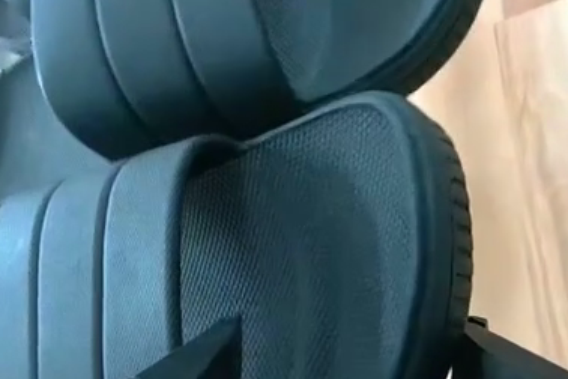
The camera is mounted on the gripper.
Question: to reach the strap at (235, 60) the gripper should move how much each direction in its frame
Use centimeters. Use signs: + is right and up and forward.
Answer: [-3.0, +6.1, +4.2]

